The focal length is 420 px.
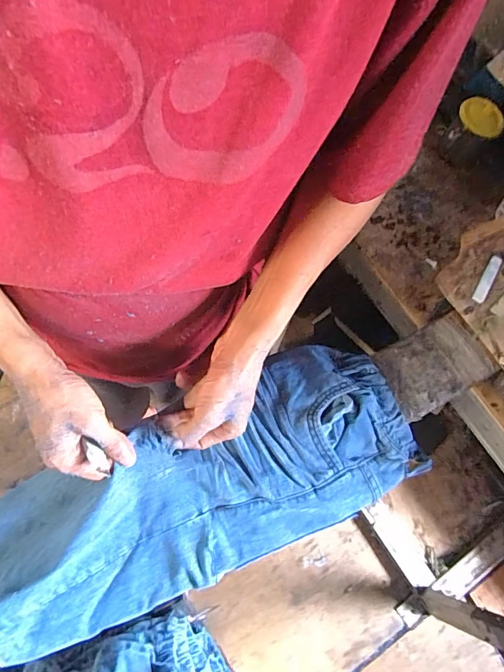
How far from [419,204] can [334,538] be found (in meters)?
1.00

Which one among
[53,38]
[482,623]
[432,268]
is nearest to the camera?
[53,38]

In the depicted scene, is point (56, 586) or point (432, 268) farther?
point (432, 268)

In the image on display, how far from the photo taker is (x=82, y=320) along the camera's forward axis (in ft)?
1.25

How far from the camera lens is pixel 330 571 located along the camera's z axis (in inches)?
48.12

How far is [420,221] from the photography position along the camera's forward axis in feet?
2.26

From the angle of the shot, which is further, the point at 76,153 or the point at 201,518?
the point at 201,518

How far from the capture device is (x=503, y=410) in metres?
0.57

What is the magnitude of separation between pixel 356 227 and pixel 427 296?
0.30 m

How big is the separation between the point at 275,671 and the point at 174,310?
1206 mm

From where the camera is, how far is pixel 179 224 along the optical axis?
11.31 inches

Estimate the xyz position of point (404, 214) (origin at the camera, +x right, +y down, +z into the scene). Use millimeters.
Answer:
(250, -199, 688)

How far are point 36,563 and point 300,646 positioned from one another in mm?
1082

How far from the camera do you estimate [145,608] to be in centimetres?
41.5

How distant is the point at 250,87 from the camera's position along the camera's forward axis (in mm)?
220

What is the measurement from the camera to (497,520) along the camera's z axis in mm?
1272

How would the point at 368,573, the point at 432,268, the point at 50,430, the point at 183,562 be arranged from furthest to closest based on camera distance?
the point at 368,573, the point at 432,268, the point at 183,562, the point at 50,430

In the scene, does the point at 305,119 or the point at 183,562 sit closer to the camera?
the point at 305,119

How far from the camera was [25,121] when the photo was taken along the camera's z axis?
0.21m

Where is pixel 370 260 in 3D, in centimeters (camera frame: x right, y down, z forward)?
(18.8, -11.9, 66.2)

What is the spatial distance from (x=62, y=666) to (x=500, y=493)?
1.30 metres

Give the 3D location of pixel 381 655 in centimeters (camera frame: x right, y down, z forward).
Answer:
(36.5, 90.1, 115.2)

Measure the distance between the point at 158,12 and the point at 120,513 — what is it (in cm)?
39.3
